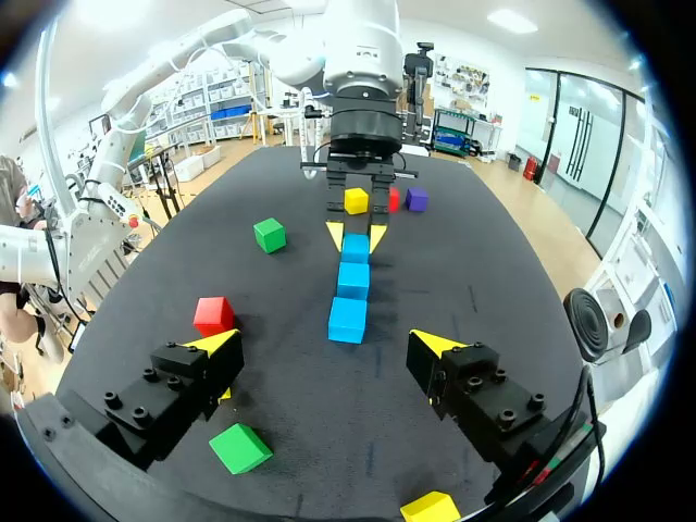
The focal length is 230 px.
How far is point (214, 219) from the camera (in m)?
0.354
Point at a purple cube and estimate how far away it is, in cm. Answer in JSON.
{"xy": [417, 196], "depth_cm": 35.7}
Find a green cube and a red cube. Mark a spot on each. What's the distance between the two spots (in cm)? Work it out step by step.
Green cube: at (269, 231), depth ≈ 27.9 cm
Red cube: at (213, 320), depth ≈ 17.7 cm
Gap in the image plane ≈ 9.1 cm
Depth gap = 27.9 − 17.7 = 10.2 cm
Total distance = √(gap in the image plane² + depth gap²) = √(9.1² + 10.2²) = 13.7 cm
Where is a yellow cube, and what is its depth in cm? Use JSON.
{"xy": [356, 201], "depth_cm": 35.2}
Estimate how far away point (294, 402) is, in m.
0.154
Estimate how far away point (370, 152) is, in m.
0.206
